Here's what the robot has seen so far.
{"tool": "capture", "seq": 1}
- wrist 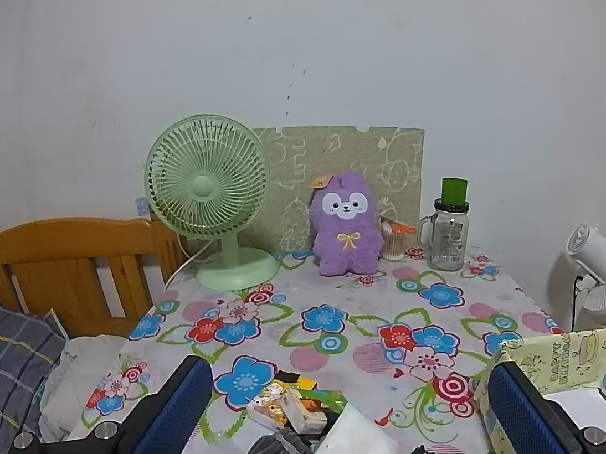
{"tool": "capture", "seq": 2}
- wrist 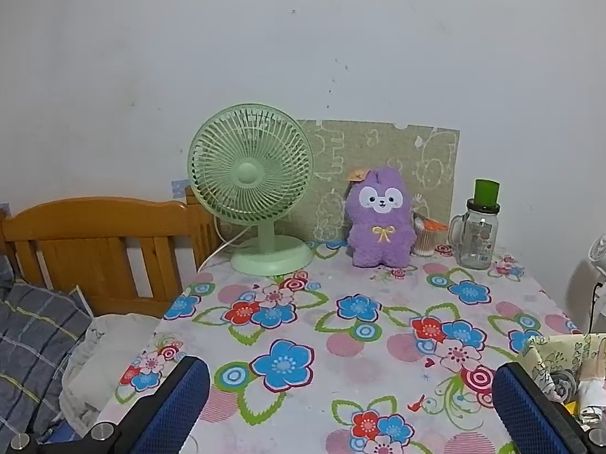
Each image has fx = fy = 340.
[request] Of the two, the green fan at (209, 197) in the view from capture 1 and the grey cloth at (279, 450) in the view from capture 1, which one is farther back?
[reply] green fan
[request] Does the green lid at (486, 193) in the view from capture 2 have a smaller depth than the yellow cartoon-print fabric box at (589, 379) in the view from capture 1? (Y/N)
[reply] N
